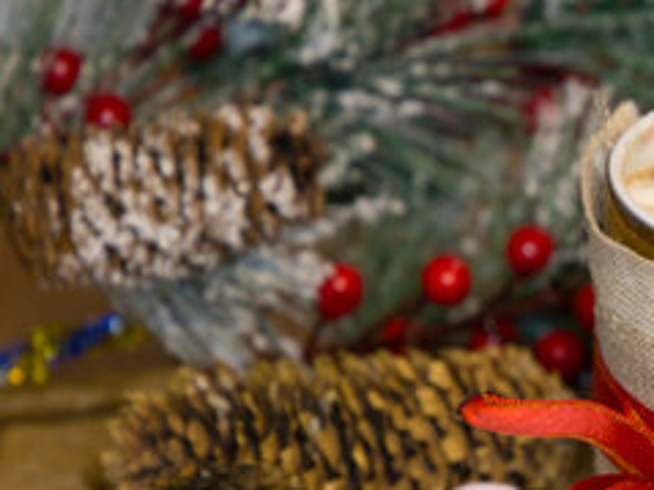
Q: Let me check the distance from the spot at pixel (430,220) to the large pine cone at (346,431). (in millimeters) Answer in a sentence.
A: The large pine cone at (346,431) lies at a distance from the spot at pixel (430,220) of about 77mm.
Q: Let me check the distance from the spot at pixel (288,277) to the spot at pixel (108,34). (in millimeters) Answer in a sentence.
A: The spot at pixel (108,34) lies at a distance from the spot at pixel (288,277) of about 74mm.
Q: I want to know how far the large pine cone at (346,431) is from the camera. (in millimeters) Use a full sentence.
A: The camera's distance to the large pine cone at (346,431) comes out to 532mm.
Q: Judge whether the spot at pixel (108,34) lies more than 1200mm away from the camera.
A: no
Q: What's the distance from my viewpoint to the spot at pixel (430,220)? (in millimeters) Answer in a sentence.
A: The spot at pixel (430,220) has a depth from the camera of 590mm.
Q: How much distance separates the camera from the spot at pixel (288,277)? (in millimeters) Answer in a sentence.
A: From the lens, the spot at pixel (288,277) is about 557mm away.
